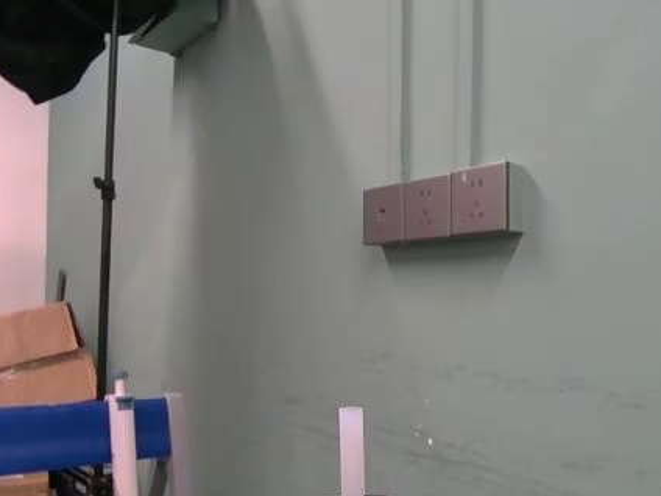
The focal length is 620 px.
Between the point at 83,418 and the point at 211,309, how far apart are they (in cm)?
73.4

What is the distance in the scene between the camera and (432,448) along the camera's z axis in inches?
33.93

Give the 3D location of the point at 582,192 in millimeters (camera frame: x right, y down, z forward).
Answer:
(292, -63, 725)

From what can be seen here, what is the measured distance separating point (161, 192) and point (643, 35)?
123.1 centimetres

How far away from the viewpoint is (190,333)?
1.453m

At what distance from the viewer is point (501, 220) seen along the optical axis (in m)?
0.765

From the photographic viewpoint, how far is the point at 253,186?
1.277m

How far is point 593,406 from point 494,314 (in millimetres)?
168

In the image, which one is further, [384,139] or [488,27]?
[384,139]

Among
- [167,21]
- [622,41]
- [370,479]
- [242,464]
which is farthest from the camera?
[167,21]

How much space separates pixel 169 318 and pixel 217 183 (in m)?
0.392

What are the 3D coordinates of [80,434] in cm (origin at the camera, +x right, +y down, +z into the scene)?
(-27.2, 20.2, 64.4)

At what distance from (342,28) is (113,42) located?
19.03 inches

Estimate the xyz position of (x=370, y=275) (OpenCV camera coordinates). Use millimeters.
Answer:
(63, 45, 990)

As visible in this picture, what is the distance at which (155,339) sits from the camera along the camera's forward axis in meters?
1.611

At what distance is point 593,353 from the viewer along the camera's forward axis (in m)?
0.697

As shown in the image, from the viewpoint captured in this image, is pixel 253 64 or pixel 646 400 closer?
pixel 646 400

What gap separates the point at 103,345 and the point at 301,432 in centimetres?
42.9

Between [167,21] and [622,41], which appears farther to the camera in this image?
[167,21]

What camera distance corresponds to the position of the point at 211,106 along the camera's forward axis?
1438 mm

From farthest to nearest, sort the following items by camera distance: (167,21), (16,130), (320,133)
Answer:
(16,130) → (167,21) → (320,133)

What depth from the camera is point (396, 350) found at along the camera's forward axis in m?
0.931

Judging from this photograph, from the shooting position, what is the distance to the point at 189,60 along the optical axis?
1.547 meters
